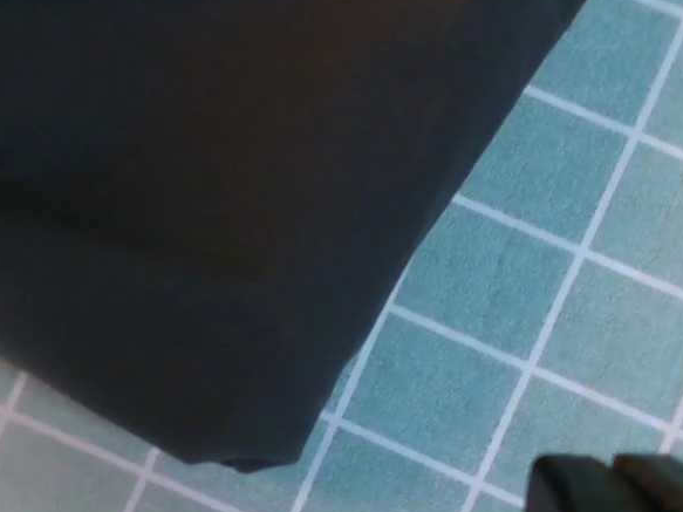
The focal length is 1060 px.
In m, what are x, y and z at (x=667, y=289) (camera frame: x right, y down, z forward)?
(0.100, 0.011, 0.345)

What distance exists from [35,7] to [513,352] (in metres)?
0.180

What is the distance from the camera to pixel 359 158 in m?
0.315

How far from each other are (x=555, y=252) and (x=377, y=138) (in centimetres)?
7.0

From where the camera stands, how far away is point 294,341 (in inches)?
12.39

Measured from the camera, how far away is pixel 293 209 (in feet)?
1.030

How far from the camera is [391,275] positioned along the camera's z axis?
328mm

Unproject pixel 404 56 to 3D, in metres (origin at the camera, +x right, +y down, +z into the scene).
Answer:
(0.018, -0.058, 0.314)

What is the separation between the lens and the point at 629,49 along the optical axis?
1.128 feet

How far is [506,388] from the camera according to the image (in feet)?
1.118

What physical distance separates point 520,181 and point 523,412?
73mm

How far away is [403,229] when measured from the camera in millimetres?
324

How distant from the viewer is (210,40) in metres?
0.315

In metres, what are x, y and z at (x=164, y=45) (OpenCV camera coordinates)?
(-0.053, -0.063, 0.313)

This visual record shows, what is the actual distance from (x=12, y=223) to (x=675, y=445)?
216 millimetres

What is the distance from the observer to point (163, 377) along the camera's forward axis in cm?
31.2

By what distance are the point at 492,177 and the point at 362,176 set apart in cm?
4.7

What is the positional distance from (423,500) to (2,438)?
0.439ft
